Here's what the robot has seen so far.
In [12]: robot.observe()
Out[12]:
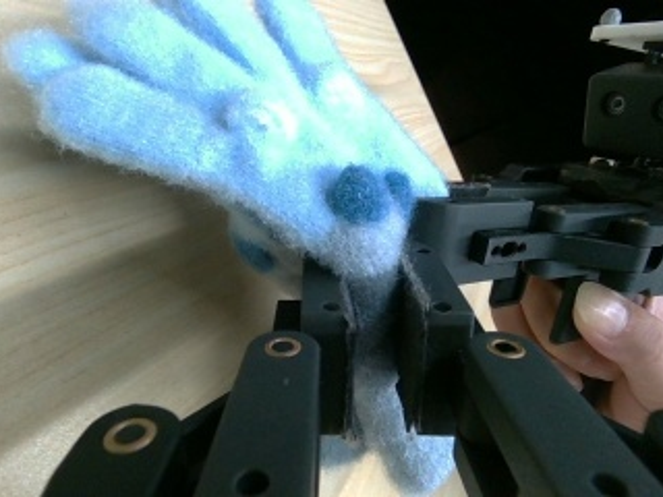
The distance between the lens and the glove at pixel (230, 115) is 8.2 centimetres.
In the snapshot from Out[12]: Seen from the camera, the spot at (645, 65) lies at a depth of 16.7 centimetres.
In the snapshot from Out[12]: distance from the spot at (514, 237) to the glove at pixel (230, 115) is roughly 8.1 centimetres
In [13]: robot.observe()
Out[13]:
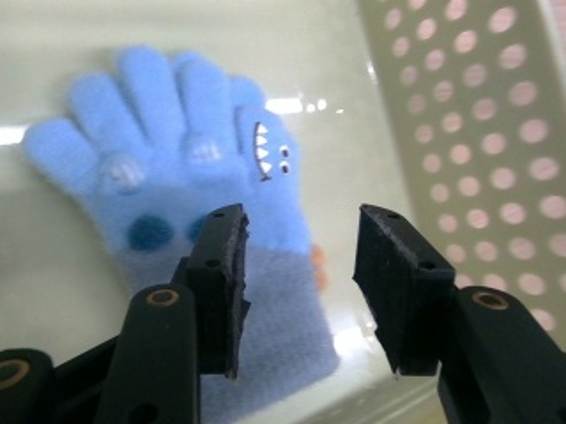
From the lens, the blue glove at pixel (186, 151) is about 13.5 centimetres away.
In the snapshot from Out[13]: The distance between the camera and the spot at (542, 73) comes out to 14.4 centimetres.
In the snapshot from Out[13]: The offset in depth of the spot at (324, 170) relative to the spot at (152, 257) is 6.9 centimetres.
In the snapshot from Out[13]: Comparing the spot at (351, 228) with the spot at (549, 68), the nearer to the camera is the spot at (549, 68).
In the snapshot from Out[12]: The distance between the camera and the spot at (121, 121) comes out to 7.6 centimetres.
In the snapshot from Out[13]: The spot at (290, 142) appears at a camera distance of 16.3 centimetres.
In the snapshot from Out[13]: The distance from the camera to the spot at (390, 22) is 19.4 centimetres.
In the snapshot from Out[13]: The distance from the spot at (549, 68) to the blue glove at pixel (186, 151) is 13.5 centimetres.
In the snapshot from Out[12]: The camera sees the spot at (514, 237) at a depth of 12.0 centimetres.
